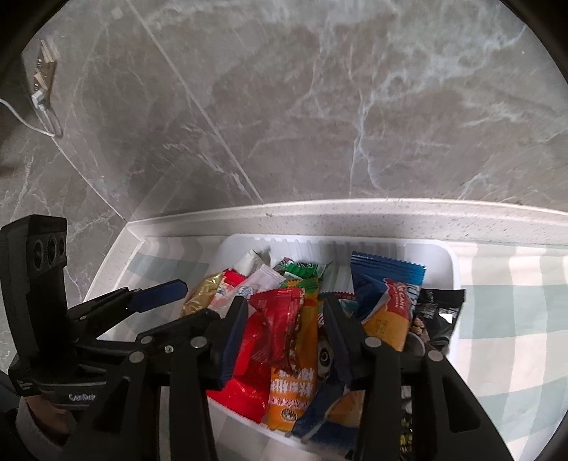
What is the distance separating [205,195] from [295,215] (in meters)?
0.129

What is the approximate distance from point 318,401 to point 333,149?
180mm

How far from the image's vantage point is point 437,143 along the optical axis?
0.119 metres

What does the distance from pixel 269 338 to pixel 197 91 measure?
0.680ft

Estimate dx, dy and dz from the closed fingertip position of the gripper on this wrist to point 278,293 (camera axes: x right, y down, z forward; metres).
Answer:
(-0.006, 0.001, 0.031)

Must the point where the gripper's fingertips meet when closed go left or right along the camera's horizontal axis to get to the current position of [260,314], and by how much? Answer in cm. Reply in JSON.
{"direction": "left", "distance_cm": 2.0}

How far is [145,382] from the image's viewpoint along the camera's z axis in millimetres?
52

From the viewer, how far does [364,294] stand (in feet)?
0.440

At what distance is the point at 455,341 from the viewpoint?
11.2cm

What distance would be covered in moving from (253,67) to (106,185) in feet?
1.407

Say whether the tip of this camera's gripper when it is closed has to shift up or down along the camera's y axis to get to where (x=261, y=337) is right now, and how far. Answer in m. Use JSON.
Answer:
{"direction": "down", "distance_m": 0.034}

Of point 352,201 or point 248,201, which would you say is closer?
point 352,201

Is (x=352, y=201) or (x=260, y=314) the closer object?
(x=260, y=314)

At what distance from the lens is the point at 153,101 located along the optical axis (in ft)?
0.505

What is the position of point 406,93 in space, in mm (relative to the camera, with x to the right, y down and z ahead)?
(80, -99, 100)

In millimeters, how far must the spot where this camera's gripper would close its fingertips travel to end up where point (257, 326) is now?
49

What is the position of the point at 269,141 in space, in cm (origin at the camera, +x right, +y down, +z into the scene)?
(-1.3, -8.9, 17.3)

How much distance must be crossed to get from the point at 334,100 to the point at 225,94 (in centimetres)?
8.6

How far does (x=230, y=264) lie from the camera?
279 mm

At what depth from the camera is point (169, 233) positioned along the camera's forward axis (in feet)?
1.250

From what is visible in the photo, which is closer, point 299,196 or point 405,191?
point 405,191

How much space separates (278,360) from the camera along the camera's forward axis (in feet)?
0.427

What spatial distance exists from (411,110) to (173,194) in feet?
1.030

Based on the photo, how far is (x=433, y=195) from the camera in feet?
0.516

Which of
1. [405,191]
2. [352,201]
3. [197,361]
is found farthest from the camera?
[352,201]

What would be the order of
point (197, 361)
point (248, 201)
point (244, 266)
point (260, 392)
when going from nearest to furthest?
point (197, 361)
point (260, 392)
point (244, 266)
point (248, 201)

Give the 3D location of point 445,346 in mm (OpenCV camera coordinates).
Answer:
(111, 71, 107)
